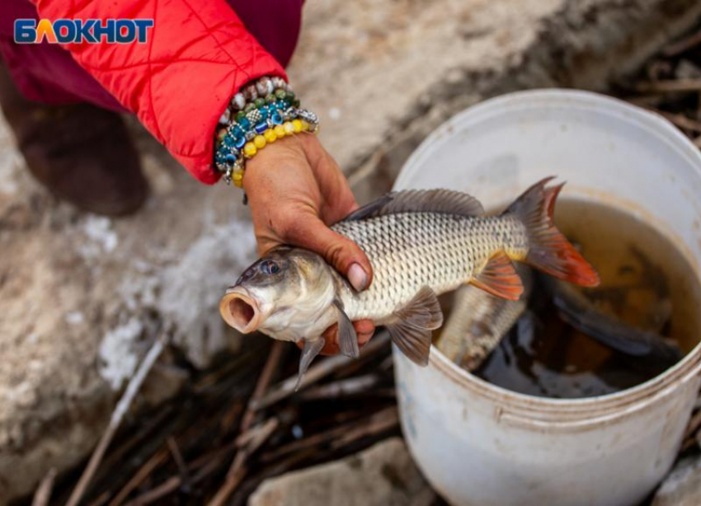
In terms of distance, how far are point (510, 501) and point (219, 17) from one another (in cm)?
132

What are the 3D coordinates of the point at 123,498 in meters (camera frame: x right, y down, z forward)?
(-0.68, 0.74, 2.36)

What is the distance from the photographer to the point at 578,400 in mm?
1553

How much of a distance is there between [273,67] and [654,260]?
1.27 m

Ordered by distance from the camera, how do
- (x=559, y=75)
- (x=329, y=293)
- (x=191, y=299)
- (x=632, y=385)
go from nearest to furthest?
(x=329, y=293)
(x=632, y=385)
(x=191, y=299)
(x=559, y=75)

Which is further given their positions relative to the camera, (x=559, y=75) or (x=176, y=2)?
(x=559, y=75)

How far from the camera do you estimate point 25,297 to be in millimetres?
2396

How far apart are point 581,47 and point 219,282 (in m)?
1.60

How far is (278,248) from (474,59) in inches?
61.9

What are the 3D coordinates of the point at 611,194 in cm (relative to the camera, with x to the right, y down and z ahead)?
(78, -17, 236)

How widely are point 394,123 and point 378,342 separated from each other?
2.42 ft

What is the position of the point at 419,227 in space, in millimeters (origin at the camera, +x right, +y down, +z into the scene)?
(141, -53, 1614)

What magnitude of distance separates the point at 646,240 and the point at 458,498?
3.02 feet

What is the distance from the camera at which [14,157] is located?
2730mm

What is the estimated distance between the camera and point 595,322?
2.17m

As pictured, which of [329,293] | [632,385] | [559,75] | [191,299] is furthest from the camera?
[559,75]

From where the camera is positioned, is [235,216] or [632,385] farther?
[235,216]

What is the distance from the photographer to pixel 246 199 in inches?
69.2

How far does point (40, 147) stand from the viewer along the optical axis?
249cm

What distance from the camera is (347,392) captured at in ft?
8.02

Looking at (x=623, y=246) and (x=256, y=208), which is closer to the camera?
(x=256, y=208)

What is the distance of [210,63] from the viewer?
1.61 m

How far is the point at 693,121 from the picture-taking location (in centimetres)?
290
